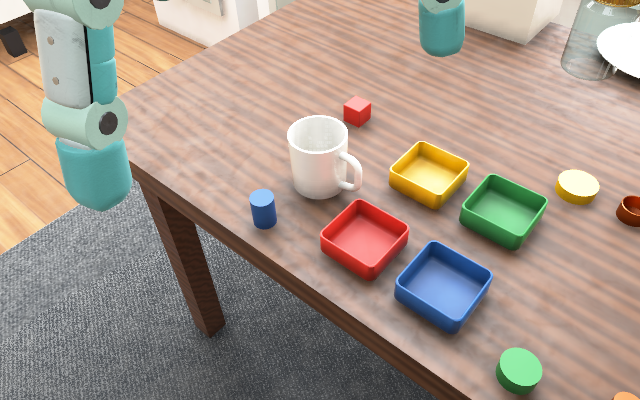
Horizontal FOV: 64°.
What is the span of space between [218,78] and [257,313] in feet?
2.403

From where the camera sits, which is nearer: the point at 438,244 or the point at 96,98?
the point at 96,98

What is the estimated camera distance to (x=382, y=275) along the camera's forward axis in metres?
0.668

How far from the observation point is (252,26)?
3.761ft

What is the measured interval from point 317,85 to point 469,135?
0.301 metres

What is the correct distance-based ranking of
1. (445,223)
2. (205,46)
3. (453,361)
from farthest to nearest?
(205,46)
(445,223)
(453,361)

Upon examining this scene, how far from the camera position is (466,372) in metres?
0.574

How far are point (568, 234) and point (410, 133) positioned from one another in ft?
0.970

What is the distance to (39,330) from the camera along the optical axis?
1.456 meters

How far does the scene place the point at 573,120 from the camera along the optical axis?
878 mm

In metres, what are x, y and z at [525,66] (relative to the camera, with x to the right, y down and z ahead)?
(0.400, -0.260, 0.999)

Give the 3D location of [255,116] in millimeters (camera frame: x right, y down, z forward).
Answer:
(-115, -149, 915)

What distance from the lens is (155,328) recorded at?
1.449m

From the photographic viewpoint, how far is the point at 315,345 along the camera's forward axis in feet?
4.583

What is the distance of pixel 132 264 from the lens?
1.609 metres

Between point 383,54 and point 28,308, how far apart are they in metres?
1.251

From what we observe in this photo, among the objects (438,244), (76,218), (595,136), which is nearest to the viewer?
(438,244)

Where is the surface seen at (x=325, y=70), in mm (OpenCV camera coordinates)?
(11, -255, 1012)

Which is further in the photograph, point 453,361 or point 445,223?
point 445,223

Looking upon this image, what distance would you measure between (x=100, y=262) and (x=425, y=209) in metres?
1.228

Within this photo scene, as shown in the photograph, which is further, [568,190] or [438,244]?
[568,190]

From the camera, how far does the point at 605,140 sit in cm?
84.0

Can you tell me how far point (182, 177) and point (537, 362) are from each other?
561 millimetres
